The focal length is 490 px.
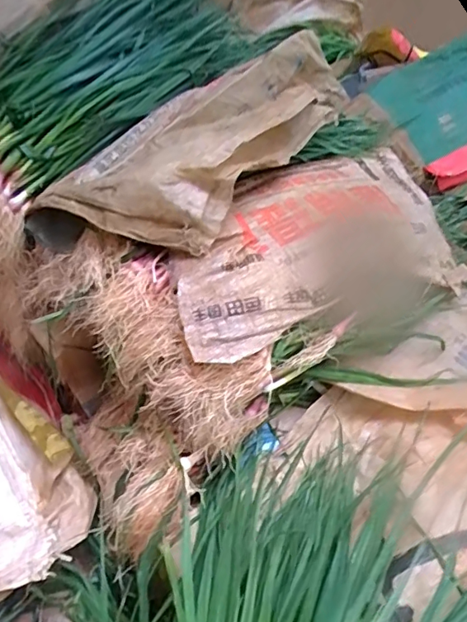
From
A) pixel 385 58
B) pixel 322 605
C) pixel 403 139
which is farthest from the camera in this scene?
pixel 385 58

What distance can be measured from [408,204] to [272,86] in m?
0.283

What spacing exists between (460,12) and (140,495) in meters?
2.450

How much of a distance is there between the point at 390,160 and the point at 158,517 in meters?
0.710

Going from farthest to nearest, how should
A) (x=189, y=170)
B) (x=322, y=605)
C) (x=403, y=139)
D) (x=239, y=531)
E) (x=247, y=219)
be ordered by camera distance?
(x=403, y=139) > (x=247, y=219) > (x=189, y=170) > (x=239, y=531) > (x=322, y=605)

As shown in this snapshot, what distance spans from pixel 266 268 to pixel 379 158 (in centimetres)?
42.0

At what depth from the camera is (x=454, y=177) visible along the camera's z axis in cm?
101.3

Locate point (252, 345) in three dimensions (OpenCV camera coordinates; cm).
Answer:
(2.1, 3.8, 55.3)

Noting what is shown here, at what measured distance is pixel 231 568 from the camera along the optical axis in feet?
1.510

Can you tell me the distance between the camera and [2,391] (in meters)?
0.857

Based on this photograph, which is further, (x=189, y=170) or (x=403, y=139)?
(x=403, y=139)

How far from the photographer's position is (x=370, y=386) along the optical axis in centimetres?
64.8

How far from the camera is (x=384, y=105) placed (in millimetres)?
1069

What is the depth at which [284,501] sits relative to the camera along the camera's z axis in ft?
1.915

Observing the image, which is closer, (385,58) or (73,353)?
(73,353)

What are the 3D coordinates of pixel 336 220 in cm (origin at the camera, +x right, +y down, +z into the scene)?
(14.1, -12.4, 67.7)

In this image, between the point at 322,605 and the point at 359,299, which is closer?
the point at 322,605

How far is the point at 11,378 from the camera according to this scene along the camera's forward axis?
92.1 cm

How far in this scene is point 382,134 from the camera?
3.271 feet

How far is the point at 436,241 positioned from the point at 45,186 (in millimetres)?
611

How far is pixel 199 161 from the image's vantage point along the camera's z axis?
59.1 centimetres

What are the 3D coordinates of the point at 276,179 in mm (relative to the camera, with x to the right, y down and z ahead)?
(65, -196, 735)

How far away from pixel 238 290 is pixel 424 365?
1.015 feet
